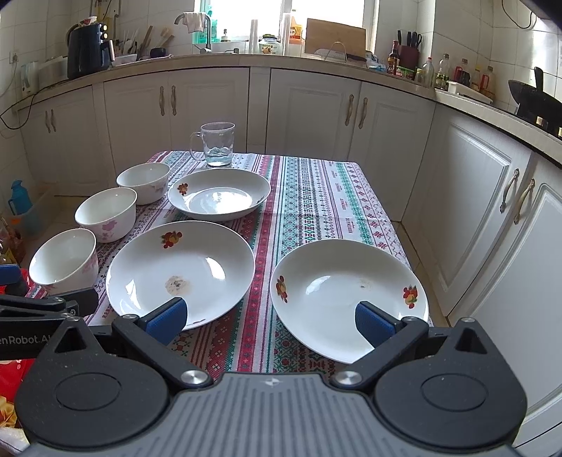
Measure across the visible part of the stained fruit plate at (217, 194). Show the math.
True size ≈ 17.6 cm
Opposite edges: (168, 196), (269, 193)
Size in the image = √((269 - 168)² + (196 - 193)²) = 101 px
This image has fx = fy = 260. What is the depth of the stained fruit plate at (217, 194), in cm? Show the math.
Distance from the camera = focal length × true size / size in the image = 260 × 17.6 / 101 = 45.3 cm
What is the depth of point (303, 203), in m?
0.479
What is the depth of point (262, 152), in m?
1.140
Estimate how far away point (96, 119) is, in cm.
102.4
